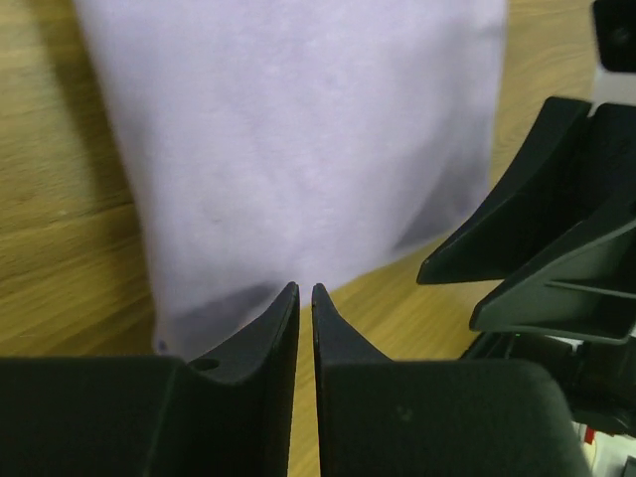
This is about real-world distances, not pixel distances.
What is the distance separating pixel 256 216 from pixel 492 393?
5.39 inches

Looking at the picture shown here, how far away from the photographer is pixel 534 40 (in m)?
0.327

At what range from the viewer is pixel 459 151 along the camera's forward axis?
273mm

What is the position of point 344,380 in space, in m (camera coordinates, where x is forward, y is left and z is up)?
(0.033, -0.002, -0.012)

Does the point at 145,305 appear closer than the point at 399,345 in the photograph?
Yes

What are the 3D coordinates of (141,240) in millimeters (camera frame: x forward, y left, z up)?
(129, 60, 1)

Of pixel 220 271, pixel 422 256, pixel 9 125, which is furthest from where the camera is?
pixel 422 256

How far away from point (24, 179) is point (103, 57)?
1.58 inches

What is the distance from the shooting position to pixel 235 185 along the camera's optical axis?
0.150 meters

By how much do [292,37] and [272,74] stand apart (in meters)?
0.018

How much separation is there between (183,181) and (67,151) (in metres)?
0.036

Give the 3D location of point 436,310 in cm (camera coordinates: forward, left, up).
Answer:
(30.4, -9.1, -5.3)

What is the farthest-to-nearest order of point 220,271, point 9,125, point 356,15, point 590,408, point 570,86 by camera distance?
point 570,86, point 590,408, point 356,15, point 220,271, point 9,125

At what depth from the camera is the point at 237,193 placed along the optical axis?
0.496 ft

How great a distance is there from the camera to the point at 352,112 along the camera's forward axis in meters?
0.187

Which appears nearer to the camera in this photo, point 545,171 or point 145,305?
point 145,305

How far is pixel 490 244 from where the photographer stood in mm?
198

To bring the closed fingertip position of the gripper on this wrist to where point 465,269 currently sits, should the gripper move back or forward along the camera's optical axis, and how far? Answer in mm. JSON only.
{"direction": "forward", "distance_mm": 49}

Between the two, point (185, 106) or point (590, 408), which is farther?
point (590, 408)

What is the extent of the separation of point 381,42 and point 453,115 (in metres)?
0.089

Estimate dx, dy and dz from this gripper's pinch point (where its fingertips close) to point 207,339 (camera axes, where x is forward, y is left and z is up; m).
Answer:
(0.004, 0.039, -0.019)

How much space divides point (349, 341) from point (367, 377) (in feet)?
0.192

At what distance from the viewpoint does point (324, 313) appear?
0.363 feet

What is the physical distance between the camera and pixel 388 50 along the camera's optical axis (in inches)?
7.71

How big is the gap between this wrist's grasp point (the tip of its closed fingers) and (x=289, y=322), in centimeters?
4.7

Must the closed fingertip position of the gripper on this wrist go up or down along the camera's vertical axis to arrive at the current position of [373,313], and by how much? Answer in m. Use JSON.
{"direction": "down", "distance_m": 0.024}

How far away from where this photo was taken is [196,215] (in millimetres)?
141
